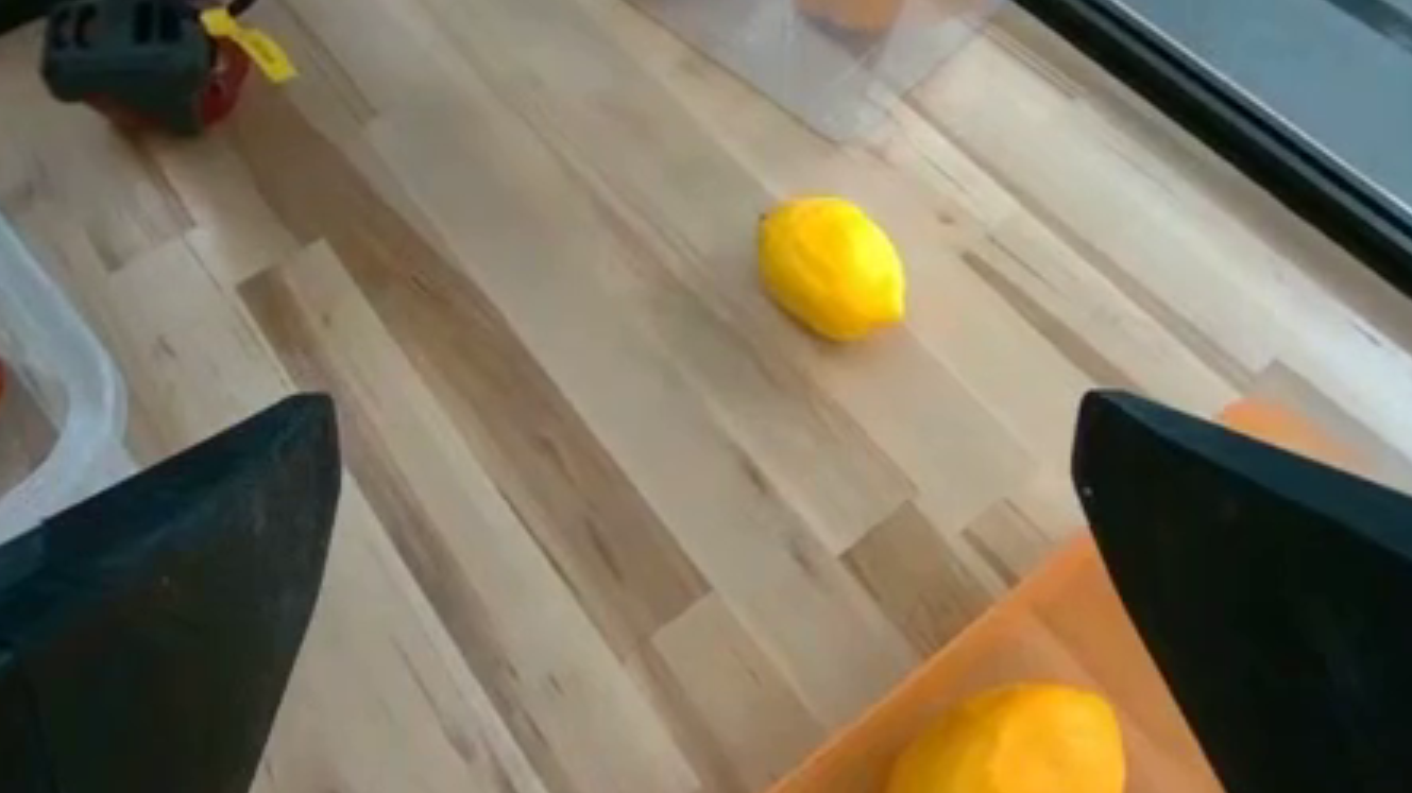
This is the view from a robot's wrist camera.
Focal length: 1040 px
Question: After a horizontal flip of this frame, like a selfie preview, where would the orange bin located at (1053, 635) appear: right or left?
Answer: left

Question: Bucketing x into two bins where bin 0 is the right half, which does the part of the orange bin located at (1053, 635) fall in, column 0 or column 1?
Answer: column 0

